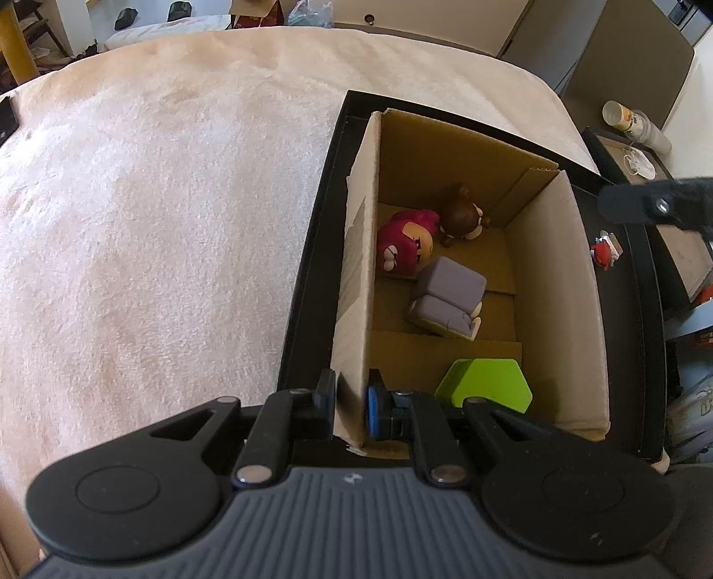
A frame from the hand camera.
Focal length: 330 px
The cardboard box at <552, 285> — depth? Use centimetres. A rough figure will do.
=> 21 centimetres
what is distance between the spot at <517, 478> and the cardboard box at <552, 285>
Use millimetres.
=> 194 millimetres
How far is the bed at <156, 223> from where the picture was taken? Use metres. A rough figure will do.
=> 0.24 metres
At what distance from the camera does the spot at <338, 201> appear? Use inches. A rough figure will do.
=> 11 inches
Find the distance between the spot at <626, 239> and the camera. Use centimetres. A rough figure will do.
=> 34 centimetres
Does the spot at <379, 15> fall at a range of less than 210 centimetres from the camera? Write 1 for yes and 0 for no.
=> 1
